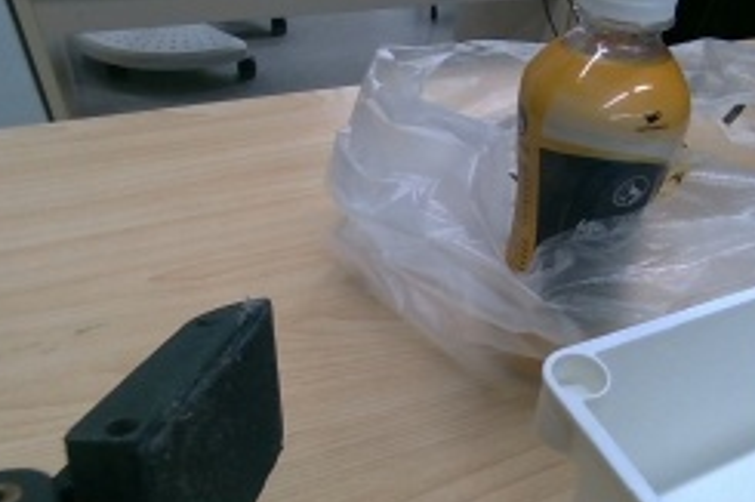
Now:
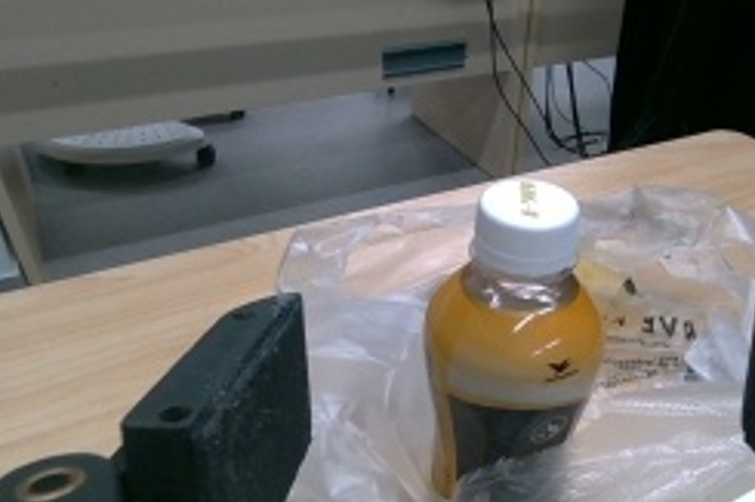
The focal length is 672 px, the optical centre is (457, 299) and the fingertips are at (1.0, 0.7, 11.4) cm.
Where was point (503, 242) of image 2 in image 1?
out of view
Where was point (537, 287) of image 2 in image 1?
[637, 38]
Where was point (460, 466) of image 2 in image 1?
[540, 235]
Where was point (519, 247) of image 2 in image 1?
out of view
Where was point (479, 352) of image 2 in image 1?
[577, 98]
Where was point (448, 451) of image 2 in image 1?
[528, 222]
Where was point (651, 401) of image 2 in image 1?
[727, 174]
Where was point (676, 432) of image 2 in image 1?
[751, 204]
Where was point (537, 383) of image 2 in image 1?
[629, 131]
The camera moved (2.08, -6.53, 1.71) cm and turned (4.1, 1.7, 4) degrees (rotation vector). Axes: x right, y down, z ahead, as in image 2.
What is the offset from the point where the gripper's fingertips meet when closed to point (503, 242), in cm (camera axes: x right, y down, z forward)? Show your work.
In image 1: out of view, so can't triangulate
Estimated depth ≈ 18.7 cm
Right of the camera = (x - centre x) · depth / focal length = (503 - 457) · 18.7 / 672 = 1.3 cm
Down from the camera = (y - centre y) · depth / focal length = (242 - 299) · 18.7 / 672 = -1.6 cm
Offset = (right, down, depth) - fingertips = (1.3, -1.6, 18.7) - (1.0, 0.7, 11.4) = (0.3, -2.3, 7.3) cm
Is that point where the fingertips would close? no
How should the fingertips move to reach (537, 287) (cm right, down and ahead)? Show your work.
In image 1: (637, 38)
Lens distortion: small
With the camera's turn undone = (637, 38) rotated by (-4.1, -1.7, -4) degrees = (595, 83)
Disparity in y = 83 - 287 = -204 px
Pixels from centre = 83 - 299 = -216 px
Depth = (focal length · move down - pixels from centre · move ahead) / disparity = (672 · (-6.53) - (-216) · 1.71) / (-204) = (-4388.16 - (-369.36)) / (-204) = -4018.8 / (-204) = 19.7 cm
Right of the camera = (x - centre x) · depth / focal length = (537 - 457) · 19.7 / 672 = 2.3 cm
Down from the camera = (y - centre y) · depth / focal length = (287 - 299) · 19.7 / 672 = -0.4 cm
Offset = (right, down, depth) - fingertips = (2.3, -0.4, 19.7) - (1.0, 0.7, 11.4) = (1.3, -1.1, 8.3) cm
Is that point where the fingertips would close? no
